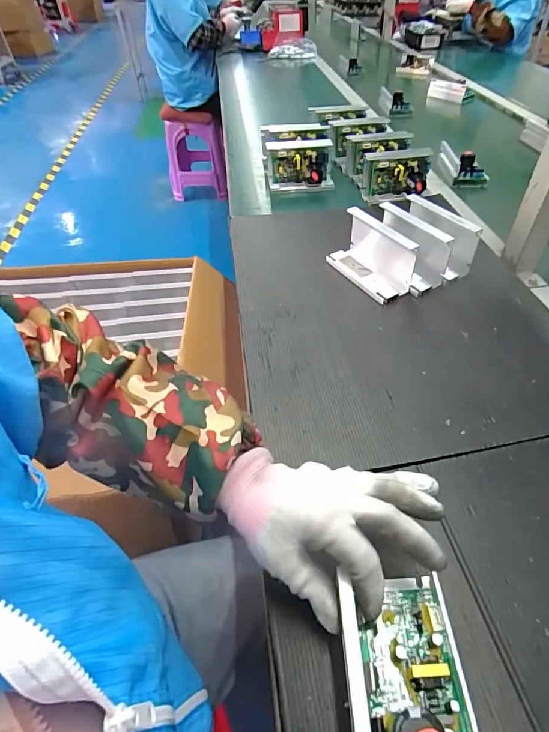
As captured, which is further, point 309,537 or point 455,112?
point 455,112

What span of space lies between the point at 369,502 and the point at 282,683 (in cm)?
13.3

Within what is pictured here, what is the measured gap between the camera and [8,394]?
0.812 feet

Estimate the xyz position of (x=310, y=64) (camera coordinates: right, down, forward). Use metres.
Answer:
(0.155, -1.270, 1.578)

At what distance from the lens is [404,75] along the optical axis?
1449 millimetres

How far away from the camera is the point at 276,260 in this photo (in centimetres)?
61.5

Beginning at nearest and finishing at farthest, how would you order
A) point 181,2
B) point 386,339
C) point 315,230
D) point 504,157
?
point 386,339 → point 315,230 → point 504,157 → point 181,2

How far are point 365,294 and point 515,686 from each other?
1.352ft

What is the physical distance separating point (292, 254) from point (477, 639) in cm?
51.0

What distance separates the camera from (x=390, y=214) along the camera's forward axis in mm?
565

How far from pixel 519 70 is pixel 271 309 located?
7.144ft

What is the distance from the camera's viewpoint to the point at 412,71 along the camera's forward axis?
143.3 cm

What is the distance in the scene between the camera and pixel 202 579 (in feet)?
1.745

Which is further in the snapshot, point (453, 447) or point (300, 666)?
point (453, 447)

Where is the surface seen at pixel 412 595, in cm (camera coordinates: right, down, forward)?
(10.3, 16.8, 30.7)

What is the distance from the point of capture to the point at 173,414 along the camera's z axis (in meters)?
0.319

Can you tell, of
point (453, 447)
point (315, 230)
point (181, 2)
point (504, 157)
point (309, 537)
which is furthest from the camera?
point (181, 2)

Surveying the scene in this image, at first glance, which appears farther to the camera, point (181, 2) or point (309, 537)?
point (181, 2)

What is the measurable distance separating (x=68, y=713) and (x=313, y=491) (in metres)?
0.168

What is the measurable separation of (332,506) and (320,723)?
0.133m

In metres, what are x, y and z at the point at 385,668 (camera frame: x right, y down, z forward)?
(0.074, 0.198, 0.279)

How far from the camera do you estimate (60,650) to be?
175mm

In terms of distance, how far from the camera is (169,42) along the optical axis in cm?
171.1
